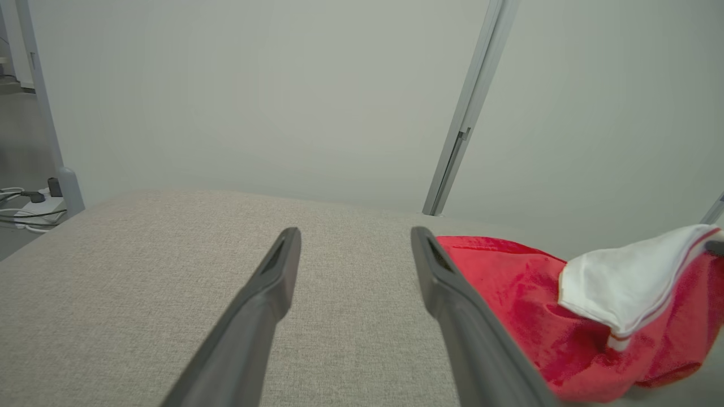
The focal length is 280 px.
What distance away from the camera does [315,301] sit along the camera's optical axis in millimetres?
260

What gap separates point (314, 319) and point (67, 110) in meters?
0.817

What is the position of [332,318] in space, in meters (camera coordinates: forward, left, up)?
(0.245, 0.027, -0.091)

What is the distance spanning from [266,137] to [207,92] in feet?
0.515

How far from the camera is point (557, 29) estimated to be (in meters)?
0.636

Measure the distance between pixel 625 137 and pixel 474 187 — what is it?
45.7cm

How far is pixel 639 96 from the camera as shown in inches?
28.31

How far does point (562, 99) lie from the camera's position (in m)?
0.714

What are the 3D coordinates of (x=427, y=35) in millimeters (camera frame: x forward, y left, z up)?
(616, -146, 407)

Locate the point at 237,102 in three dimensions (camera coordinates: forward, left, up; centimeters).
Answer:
(64.1, 29.1, 26.5)

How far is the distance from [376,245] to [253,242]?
0.502 feet

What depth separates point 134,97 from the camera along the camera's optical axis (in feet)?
2.014

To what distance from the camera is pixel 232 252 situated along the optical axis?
0.303 meters

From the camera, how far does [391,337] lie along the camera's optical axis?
0.783ft

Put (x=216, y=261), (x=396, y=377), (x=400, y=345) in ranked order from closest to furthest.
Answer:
(x=396, y=377), (x=400, y=345), (x=216, y=261)

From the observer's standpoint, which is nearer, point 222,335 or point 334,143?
point 222,335

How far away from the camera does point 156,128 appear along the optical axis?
2.128 feet

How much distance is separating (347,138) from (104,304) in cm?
58.3

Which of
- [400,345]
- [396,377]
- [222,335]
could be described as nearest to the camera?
[222,335]

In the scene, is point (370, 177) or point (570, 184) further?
point (570, 184)

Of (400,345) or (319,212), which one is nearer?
(400,345)

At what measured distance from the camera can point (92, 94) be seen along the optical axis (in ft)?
1.969

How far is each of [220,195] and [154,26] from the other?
0.435 metres
